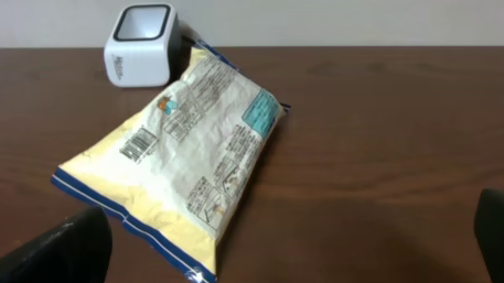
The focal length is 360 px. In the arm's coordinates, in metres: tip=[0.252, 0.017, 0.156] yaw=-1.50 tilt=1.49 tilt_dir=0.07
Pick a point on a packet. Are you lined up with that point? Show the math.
Packet: pixel (165, 172)
Going straight down, the gripper lands: below the image
Gap right in the image ~ -0.087 m
Gap up in the image ~ 0.134 m
Image right, in the arm's axes = (cos(yaw), sin(yaw)) = (cos(-1.50), sin(-1.50)) = (0.071, -0.997)
Image up, in the arm's axes = (-sin(yaw), cos(yaw)) = (0.997, 0.071)
Move = gap right * image right + gap up * image up = -0.087 * (0.071, -0.997) + 0.134 * (0.997, 0.071) = (0.127, 0.096) m
Goal = tip + move = (0.252, 0.017) + (0.127, 0.096) = (0.379, 0.113) m
Length of the move = sqrt(0.127**2 + 0.096**2) = 0.159 m
Lined up (within 0.02 m)? 0.159 >= 0.02, so no
